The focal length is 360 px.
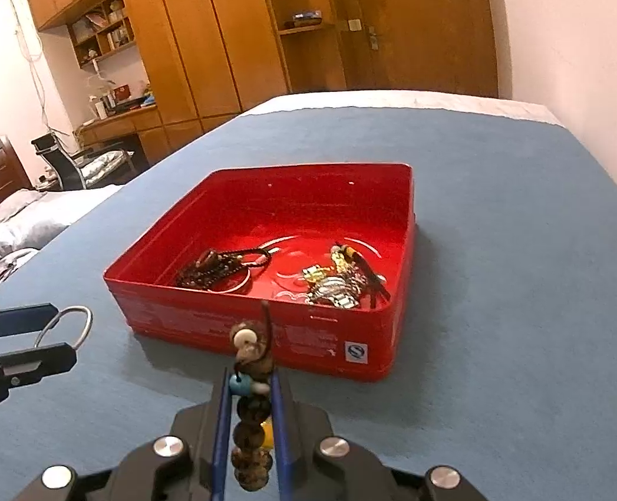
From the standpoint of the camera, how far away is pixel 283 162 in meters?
0.625

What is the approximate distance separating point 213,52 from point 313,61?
0.660 metres

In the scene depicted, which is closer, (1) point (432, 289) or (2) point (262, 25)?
(1) point (432, 289)

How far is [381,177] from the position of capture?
0.390m

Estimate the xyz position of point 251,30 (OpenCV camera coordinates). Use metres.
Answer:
(-0.293, -1.365, 1.920)

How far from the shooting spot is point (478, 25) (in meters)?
1.904

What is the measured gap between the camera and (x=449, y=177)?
0.498 m

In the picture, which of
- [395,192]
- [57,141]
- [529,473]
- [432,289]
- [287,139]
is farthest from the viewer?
[57,141]

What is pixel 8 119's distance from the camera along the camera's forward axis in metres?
2.172

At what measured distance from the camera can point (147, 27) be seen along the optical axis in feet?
6.705

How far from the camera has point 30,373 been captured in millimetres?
134

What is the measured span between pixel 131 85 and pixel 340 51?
2091 mm

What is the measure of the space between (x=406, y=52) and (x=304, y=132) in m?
1.982

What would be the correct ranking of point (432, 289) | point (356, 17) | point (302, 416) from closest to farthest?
point (302, 416)
point (432, 289)
point (356, 17)

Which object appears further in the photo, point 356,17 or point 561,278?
point 356,17

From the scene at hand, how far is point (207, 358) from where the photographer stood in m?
0.274

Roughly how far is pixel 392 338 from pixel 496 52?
2.587 meters

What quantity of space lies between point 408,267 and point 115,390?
26.2cm

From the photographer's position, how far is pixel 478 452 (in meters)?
0.181

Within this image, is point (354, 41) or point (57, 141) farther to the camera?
point (354, 41)

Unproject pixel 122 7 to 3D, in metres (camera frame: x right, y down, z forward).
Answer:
(-1.490, -2.210, 2.345)

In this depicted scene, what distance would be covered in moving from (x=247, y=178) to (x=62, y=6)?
127.72 inches

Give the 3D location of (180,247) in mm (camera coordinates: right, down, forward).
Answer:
(-143, -5, 390)
